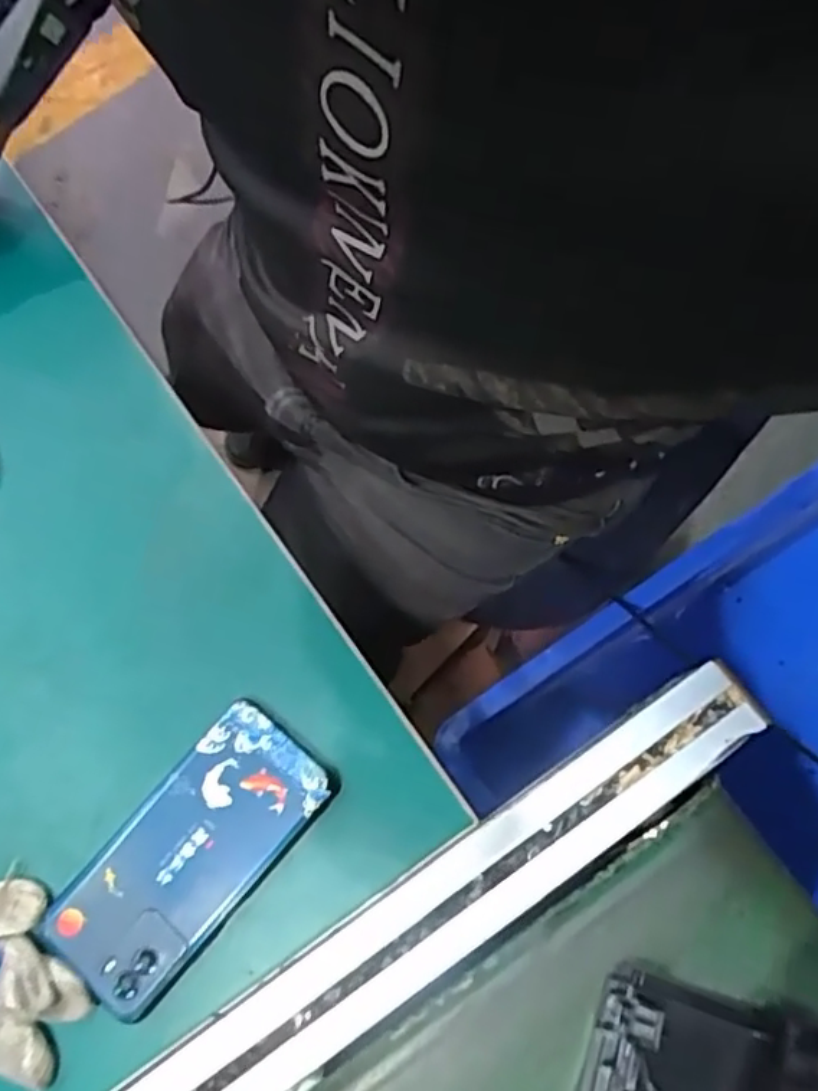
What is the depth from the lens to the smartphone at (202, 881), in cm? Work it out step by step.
Edges: (294, 740), (82, 980)
True span across the view ≈ 17.2 cm
Apparent span = √((294 - 82)² + (980 - 740)²) = 320 px
Focal length ≈ 810 px
Distance = focal length · true span / apparent span = 810 · 17.2 / 320 = 43.5 cm
